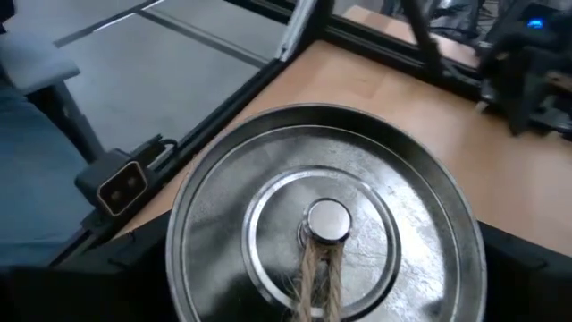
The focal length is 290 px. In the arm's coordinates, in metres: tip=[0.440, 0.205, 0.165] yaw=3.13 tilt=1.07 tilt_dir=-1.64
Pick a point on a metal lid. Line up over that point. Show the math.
Metal lid: pixel (326, 223)
Spot straight below the gripper: (313, 209)
Offset right in the picture ≈ -0.002 m
Offset up in the picture ≈ -0.020 m
Picture right, in the arm's axes = (cos(yaw), sin(yaw)) = (cos(3.13), sin(3.13)) = (-1.000, 0.012)
Picture up, in the arm's axes = (-sin(yaw), cos(yaw)) = (-0.012, -1.000)
Move = offset right * picture right + offset up * picture up = -0.002 * (-1.000, 0.012) + (-0.020) * (-0.012, -1.000) = (0.002, 0.020) m
Goal = tip + move = (0.440, 0.205) + (0.002, 0.020) = (0.442, 0.225) m
Distance to move = sqrt(0.002^2 + 0.020^2) = 0.02010 m
Lined up before moving (within 0.02 m)? 0.02010 >= 0.02, so no
